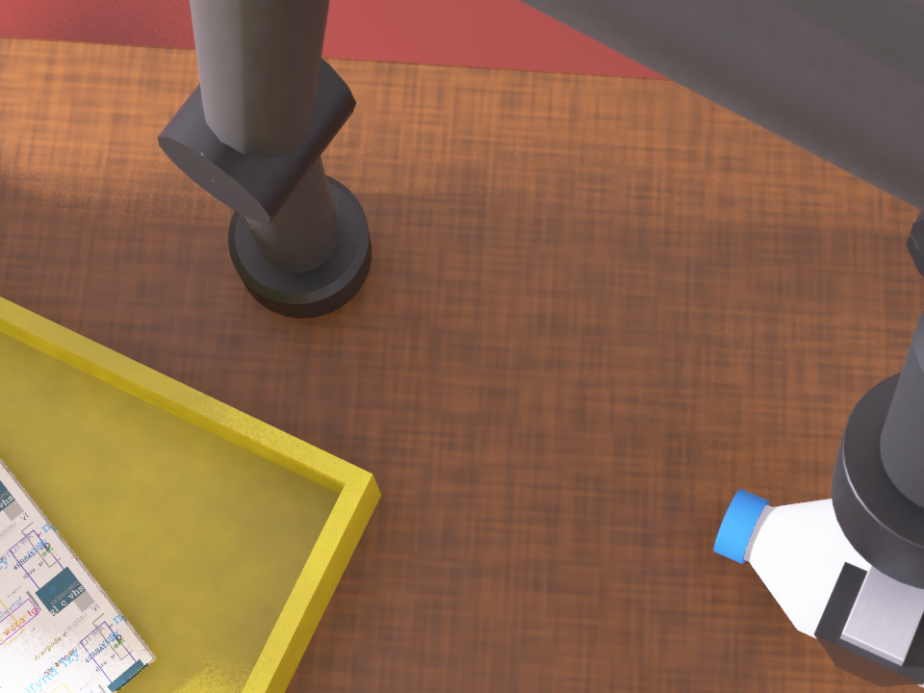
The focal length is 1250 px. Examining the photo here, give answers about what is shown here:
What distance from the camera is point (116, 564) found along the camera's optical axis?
0.606 meters

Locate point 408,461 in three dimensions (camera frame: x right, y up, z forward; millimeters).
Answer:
(-27, -57, 623)

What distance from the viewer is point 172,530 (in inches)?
24.03

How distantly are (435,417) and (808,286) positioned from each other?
8.06 inches

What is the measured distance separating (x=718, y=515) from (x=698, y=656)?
6.9cm

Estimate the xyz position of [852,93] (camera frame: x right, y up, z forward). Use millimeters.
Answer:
(82, 53, 263)

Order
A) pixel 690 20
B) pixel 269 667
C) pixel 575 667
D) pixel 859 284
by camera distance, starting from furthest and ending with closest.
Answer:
pixel 859 284
pixel 575 667
pixel 269 667
pixel 690 20

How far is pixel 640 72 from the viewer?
1561 millimetres

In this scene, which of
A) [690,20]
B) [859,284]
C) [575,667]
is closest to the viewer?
[690,20]

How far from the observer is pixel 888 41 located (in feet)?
0.852

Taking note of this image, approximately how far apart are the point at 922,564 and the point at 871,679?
2.90 inches

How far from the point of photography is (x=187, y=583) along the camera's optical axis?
1.983 feet

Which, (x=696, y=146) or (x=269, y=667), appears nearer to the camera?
(x=269, y=667)

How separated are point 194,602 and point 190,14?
1131 millimetres

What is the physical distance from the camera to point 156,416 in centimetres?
62.4

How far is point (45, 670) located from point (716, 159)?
422 millimetres

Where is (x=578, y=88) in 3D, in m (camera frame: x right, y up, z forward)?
(0.063, 0.139, 0.672)

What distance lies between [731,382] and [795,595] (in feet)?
0.480

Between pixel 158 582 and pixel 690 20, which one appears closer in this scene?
pixel 690 20

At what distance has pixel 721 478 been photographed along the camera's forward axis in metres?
0.622

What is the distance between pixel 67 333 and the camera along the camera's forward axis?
1.835 ft

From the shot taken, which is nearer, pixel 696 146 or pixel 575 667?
pixel 575 667

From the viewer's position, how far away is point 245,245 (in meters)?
0.612
